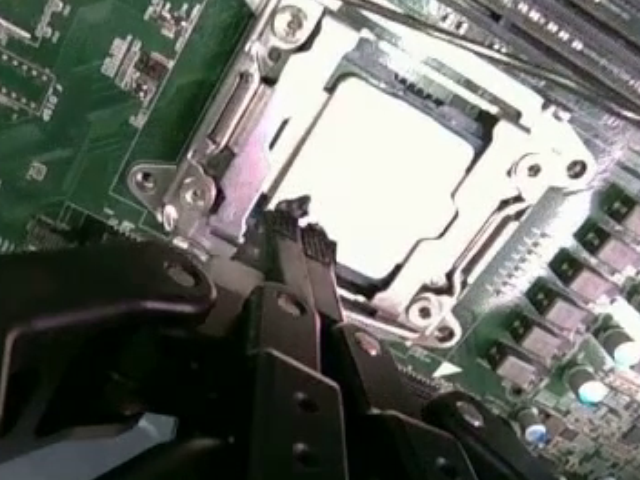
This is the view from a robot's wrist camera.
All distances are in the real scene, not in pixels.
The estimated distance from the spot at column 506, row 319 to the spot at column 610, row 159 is 0.050 metres.
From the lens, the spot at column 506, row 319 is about 0.210 metres away.
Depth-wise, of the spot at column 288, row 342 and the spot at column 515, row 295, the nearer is the spot at column 288, row 342.
